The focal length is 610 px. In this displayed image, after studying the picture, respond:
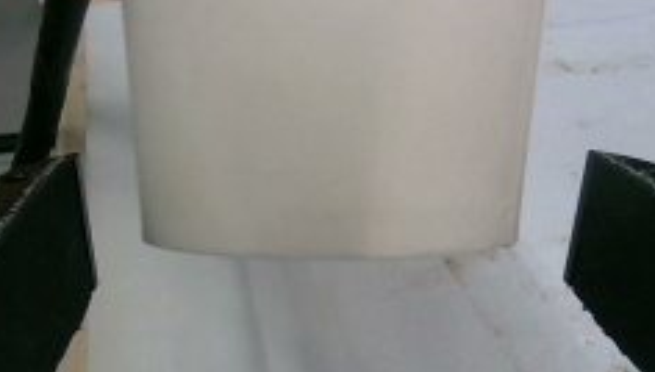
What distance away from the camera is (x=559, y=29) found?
1.387 ft

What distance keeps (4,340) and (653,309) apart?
87 millimetres

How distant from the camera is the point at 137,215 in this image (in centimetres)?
26.2

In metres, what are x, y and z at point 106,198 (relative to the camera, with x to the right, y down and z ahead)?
(-0.101, 0.006, 0.270)

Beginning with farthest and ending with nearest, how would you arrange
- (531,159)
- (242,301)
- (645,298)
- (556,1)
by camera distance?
(556,1), (531,159), (242,301), (645,298)

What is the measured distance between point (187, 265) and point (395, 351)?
3.49 inches

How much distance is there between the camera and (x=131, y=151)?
299 millimetres

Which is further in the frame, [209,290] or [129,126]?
[129,126]

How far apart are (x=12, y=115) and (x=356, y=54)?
1.697m

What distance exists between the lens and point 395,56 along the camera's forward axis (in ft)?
0.205

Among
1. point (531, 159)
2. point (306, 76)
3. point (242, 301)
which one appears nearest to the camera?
point (306, 76)

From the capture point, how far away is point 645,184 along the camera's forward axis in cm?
8.8

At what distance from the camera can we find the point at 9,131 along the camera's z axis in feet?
4.847

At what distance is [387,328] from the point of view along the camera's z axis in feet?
0.714

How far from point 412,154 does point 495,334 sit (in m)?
0.170

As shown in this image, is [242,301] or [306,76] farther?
[242,301]

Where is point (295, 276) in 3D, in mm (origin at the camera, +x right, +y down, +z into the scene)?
(-13, 36, 236)

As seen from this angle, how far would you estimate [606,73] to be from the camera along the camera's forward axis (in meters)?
0.372

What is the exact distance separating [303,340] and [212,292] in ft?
0.136

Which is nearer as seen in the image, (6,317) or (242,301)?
(6,317)

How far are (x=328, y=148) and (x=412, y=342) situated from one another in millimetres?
163

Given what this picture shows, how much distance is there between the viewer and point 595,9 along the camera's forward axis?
44.8 centimetres

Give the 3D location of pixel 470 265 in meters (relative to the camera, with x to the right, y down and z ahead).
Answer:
(0.056, 0.032, 0.243)
